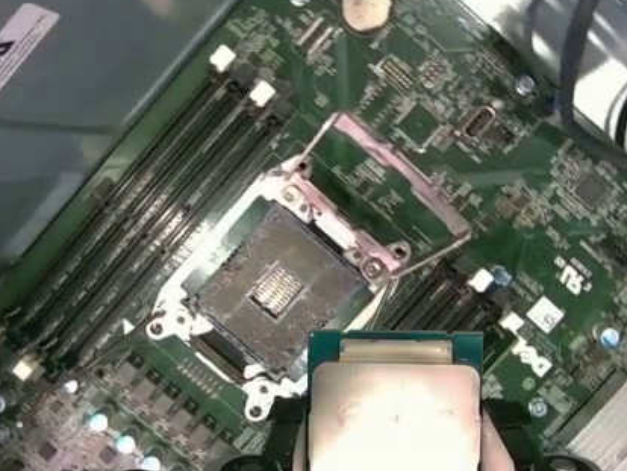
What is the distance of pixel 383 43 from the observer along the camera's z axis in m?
0.244

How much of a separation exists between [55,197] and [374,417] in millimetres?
171

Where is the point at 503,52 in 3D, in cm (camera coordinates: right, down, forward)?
(7.9, -7.6, 23.8)

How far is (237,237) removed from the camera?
0.258 metres

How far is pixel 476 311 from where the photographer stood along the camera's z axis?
25.4cm

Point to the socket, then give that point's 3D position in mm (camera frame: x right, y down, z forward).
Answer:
(273, 290), at (-17, 23, 259)

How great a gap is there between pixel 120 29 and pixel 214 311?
0.409 ft

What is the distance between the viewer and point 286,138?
25.3 centimetres

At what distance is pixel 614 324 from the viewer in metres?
0.257

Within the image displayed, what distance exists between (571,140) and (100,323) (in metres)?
0.217

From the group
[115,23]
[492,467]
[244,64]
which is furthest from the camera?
[244,64]

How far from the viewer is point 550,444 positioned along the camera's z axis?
266 mm

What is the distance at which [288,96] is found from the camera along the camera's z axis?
250 mm

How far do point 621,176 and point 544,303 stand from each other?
0.064 m

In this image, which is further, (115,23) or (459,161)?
(459,161)

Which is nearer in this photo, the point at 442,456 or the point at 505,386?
the point at 442,456

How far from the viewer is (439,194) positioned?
9.83 inches

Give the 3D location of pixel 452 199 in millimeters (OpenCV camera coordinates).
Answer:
(59, -16, 252)
